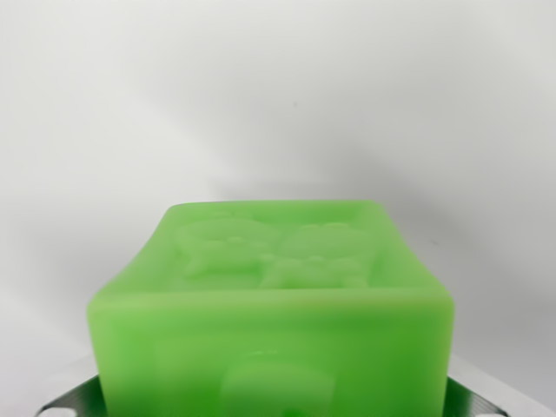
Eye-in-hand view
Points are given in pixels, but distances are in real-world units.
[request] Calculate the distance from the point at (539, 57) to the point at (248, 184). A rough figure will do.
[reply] From the point at (539, 57) to the point at (248, 184) it is 102 millimeters.
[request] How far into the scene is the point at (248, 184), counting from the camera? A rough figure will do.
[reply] The distance from the camera to the point at (248, 184) is 152 millimeters.
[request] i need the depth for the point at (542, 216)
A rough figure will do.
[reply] In camera coordinates, the point at (542, 216) has a depth of 155 millimeters.
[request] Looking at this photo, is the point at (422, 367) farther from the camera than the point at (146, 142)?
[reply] No
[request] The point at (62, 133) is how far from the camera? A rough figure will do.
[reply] The point at (62, 133) sits 147 millimeters from the camera.
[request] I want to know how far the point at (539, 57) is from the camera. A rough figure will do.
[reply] The estimated depth of the point at (539, 57) from the camera is 140 millimeters.
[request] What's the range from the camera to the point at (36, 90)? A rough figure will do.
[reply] The z-distance from the camera to the point at (36, 90) is 143 millimeters.
